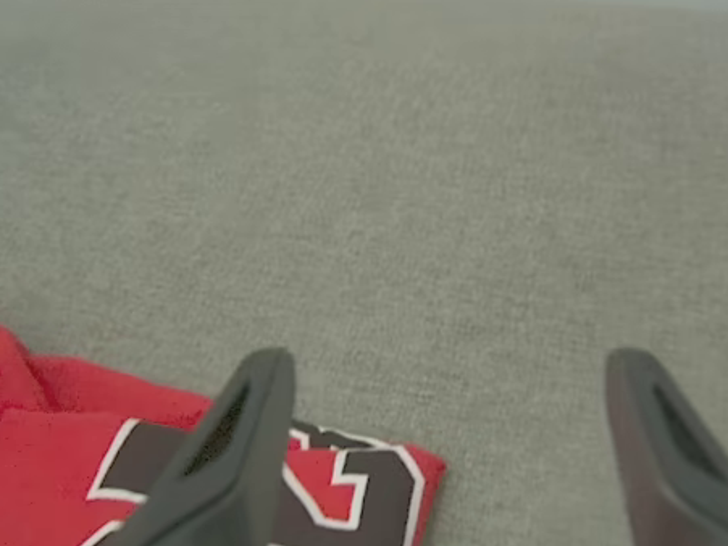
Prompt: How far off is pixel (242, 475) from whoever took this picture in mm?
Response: 84 millimetres.

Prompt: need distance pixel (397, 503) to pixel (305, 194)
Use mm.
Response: ~144 millimetres

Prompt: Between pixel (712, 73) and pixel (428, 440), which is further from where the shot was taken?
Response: Pixel (712, 73), by depth.

